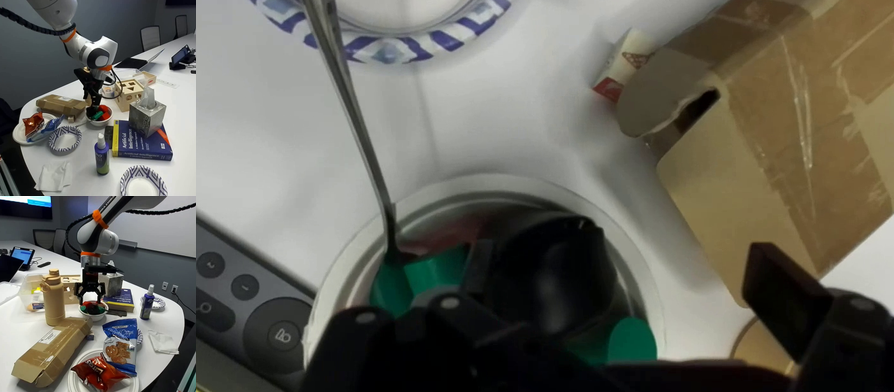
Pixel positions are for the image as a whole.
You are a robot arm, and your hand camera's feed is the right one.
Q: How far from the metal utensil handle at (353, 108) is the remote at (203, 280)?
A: 5.4 inches
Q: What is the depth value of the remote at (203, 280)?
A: 9.1 inches
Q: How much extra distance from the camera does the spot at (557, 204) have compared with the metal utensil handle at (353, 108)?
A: 1.2 inches
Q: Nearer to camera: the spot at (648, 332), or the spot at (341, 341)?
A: the spot at (341, 341)
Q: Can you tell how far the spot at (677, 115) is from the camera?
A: 7.9 inches
